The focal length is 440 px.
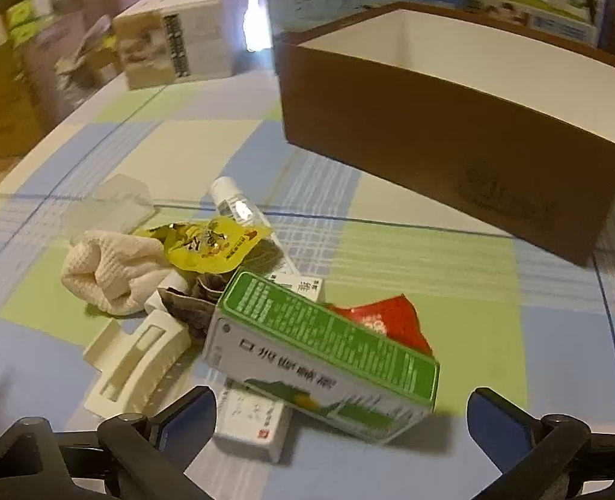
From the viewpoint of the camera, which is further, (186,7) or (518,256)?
(186,7)

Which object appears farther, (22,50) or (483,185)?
(22,50)

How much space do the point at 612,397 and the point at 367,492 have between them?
17.6cm

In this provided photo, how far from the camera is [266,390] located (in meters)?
0.223

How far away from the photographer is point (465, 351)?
0.282 meters

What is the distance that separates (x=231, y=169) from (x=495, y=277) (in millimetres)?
285

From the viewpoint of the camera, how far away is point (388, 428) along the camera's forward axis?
0.216 m

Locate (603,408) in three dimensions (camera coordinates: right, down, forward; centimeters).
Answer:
(19.2, 10.1, 23.4)

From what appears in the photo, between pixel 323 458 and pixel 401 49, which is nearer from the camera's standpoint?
pixel 323 458

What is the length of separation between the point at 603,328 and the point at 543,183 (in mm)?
120

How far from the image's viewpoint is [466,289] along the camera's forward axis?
0.323 meters

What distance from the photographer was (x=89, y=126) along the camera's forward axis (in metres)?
0.601

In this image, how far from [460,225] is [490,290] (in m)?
0.076

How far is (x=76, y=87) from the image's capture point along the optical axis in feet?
3.666

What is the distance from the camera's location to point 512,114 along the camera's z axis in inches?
11.70

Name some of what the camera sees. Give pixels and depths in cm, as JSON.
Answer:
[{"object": "green-and-white carton", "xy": [324, 357], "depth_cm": 19.5}]

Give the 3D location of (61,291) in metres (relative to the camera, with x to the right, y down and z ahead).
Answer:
(-0.220, 0.033, 0.359)

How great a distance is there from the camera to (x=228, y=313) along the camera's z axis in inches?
7.70
